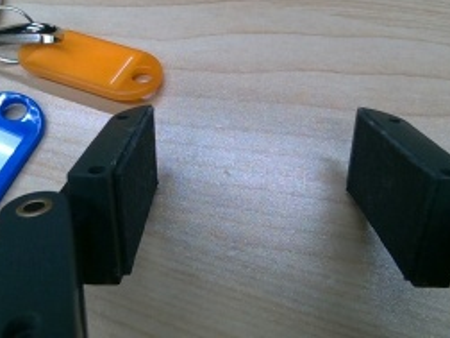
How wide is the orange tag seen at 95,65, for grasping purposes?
0.018 meters.
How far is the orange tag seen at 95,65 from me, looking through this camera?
0.121 meters.
